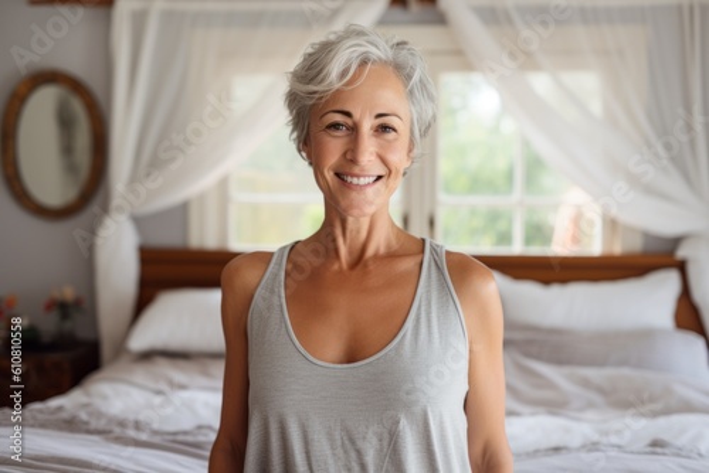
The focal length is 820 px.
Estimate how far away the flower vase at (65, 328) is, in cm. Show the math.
Opposite edges: (65, 310), (65, 346)
True span ≈ 18.6 cm
Span in pixels = 346 - 310 = 36 px
Depth = focal length * true span / span in pixels = 820 * 18.6 / 36 = 423.7 cm
